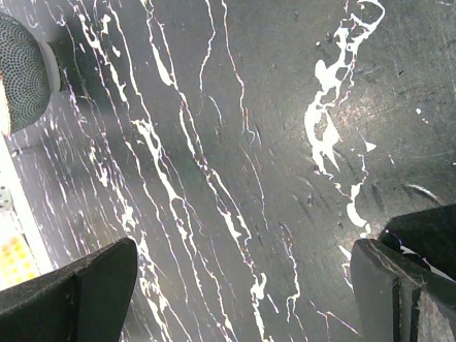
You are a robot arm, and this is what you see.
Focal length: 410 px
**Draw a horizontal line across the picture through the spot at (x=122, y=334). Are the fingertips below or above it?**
above

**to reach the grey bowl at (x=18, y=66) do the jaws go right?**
no

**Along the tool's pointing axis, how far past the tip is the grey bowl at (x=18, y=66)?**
22.7 cm

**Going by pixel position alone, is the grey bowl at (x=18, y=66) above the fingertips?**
yes

